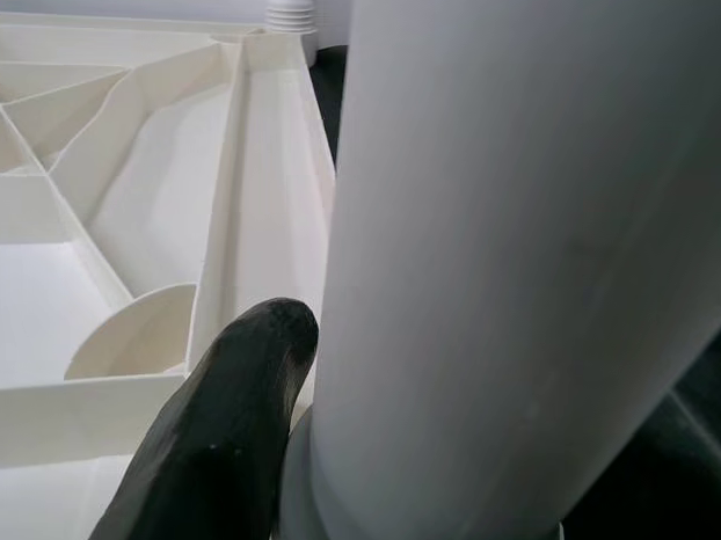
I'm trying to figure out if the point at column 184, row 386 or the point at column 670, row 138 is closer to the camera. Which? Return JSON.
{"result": "point at column 670, row 138"}
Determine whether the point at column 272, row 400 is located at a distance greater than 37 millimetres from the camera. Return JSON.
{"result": true}
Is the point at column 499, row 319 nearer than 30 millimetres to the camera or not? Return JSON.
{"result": false}
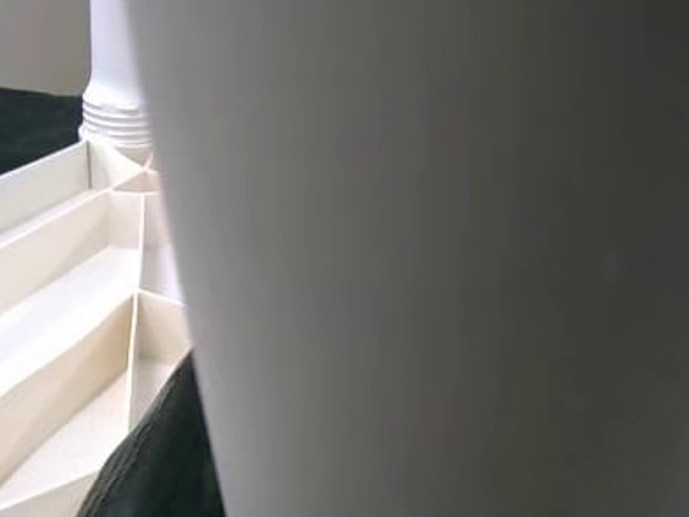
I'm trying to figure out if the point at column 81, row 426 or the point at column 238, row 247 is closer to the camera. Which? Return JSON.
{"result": "point at column 238, row 247"}
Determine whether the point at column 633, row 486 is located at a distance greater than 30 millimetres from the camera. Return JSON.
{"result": true}
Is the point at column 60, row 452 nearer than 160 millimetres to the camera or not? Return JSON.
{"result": false}
